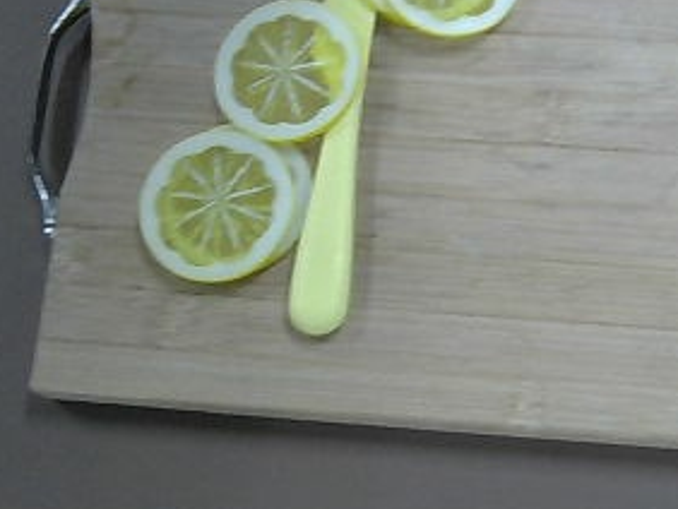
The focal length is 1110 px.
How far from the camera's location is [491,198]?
0.419 metres

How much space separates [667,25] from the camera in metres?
0.429

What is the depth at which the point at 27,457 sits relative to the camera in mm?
430

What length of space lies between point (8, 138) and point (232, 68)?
3.95 inches

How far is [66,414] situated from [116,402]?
25mm

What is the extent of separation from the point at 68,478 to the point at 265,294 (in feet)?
0.341

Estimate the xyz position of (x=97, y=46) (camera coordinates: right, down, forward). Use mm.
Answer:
(-95, -81, 455)

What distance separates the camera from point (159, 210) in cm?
42.4

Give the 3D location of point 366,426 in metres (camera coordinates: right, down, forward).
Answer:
(0.010, 0.065, 0.417)

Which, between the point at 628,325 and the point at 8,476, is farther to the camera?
the point at 8,476

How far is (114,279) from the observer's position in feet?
1.403

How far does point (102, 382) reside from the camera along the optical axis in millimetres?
418

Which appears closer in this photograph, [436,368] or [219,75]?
[436,368]

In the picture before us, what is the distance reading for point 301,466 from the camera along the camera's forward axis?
41.6 cm

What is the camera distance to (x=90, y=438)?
0.429m

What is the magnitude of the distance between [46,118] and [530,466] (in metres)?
0.239

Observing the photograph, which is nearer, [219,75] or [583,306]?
[583,306]

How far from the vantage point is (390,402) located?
403mm

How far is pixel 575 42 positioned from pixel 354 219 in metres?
0.110

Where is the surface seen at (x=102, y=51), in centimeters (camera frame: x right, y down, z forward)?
(-9.3, -7.9, 45.4)

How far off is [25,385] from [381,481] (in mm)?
144
